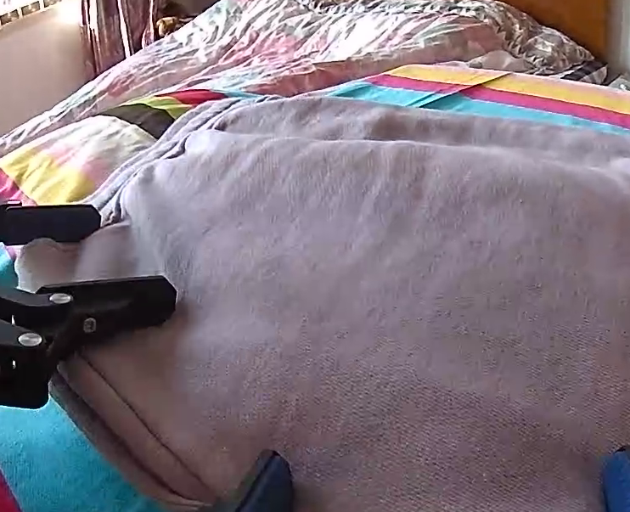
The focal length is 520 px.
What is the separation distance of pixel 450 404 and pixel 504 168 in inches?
4.28

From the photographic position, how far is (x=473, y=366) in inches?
5.02

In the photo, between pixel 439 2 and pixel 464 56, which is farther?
pixel 439 2

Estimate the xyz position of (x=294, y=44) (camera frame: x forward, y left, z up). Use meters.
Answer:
(1.572, 0.095, 0.667)

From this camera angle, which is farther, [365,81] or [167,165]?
[365,81]

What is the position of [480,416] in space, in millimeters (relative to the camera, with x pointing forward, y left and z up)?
(115, -38, -38)

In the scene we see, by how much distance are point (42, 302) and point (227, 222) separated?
8.3 centimetres

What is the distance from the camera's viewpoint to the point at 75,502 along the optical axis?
166 millimetres

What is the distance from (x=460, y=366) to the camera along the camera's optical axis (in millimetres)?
128

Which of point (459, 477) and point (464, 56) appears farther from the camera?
point (464, 56)

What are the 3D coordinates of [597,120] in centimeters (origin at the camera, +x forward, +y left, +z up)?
(38.3, -22.8, 12.2)

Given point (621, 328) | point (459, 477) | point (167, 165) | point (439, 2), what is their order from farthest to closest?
point (439, 2)
point (167, 165)
point (621, 328)
point (459, 477)

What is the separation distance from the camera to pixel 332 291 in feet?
0.534

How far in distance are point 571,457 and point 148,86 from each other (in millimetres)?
1632

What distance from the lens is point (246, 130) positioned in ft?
0.937

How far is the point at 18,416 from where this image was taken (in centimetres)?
21.4

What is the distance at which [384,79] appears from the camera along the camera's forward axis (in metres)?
0.557

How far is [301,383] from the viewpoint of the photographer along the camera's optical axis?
0.137 metres

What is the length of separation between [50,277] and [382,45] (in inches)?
51.22

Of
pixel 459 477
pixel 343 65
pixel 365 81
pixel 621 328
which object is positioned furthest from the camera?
pixel 343 65

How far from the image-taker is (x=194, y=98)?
618 mm

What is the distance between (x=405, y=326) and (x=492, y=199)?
65 mm
